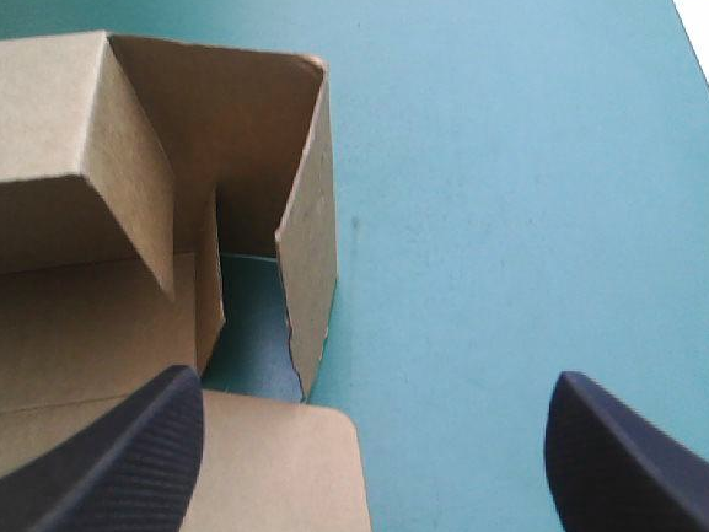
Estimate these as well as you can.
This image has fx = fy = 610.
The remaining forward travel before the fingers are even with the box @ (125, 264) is 289 millimetres.
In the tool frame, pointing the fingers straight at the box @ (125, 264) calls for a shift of 170 millimetres left and 85 millimetres down.
